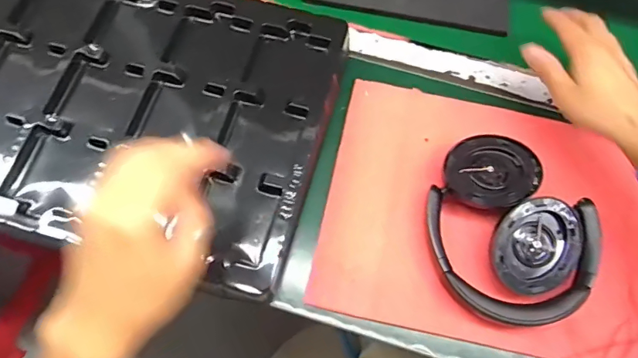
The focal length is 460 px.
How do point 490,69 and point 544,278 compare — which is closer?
point 544,278

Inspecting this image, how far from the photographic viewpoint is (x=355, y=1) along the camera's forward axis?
1.887ft

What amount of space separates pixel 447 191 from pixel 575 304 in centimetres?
14.8

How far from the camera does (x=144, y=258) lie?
0.275m

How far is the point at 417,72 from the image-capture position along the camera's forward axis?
536mm

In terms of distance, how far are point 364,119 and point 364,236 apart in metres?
0.134

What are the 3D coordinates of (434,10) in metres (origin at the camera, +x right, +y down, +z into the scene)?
(0.147, -0.215, 0.582)

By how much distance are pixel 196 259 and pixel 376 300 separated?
196 millimetres

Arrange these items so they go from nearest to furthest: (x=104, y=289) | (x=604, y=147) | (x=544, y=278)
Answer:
1. (x=104, y=289)
2. (x=544, y=278)
3. (x=604, y=147)

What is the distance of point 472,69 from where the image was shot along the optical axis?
0.538 metres

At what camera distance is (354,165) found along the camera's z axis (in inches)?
19.01

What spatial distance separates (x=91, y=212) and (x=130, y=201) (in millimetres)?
23

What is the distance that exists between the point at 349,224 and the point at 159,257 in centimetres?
21.4

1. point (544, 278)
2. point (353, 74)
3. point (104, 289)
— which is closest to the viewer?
point (104, 289)

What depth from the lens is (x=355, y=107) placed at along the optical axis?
0.510 m

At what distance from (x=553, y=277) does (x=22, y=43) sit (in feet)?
1.921

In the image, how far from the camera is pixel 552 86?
0.447 meters

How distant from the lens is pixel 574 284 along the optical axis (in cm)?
41.4

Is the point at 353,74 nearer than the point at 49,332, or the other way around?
the point at 49,332

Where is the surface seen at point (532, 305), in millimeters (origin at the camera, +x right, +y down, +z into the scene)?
(192, 114, 410)

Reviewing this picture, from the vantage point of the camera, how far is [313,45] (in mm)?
497

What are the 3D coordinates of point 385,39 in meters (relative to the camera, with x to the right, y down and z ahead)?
(0.080, -0.168, 0.550)

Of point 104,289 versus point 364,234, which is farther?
point 364,234
